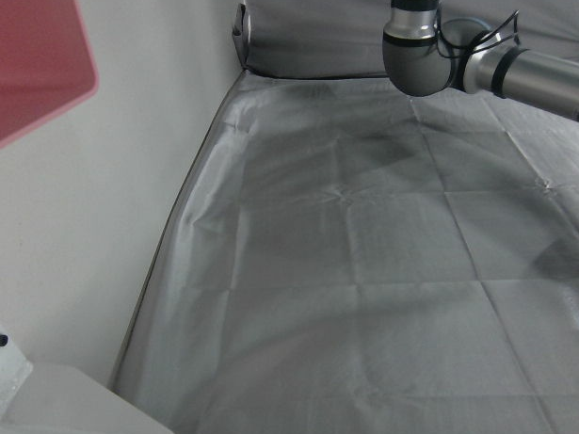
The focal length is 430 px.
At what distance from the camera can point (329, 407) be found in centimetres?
48.6

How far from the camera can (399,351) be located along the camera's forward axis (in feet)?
1.768

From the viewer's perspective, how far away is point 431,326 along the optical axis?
22.36 inches

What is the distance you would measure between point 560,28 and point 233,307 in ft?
3.688

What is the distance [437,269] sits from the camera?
643mm

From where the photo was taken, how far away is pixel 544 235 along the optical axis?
69.6 cm

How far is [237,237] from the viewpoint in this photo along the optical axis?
2.273 feet

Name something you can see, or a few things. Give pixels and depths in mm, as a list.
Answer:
- basket (27, 59): 305 mm

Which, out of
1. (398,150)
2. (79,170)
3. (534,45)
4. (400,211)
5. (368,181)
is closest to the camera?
(79,170)

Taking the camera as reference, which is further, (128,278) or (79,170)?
(128,278)

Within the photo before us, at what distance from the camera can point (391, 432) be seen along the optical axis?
18.27 inches

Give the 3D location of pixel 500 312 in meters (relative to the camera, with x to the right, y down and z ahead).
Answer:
(0.284, 0.128, 0.584)

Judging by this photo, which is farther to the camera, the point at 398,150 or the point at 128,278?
the point at 398,150

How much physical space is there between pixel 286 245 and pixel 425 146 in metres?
0.414

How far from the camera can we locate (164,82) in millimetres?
673

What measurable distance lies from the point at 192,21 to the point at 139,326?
55.0cm

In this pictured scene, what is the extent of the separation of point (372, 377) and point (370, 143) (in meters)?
0.543

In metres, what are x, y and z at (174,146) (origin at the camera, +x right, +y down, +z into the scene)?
(-0.188, -0.116, 0.713)
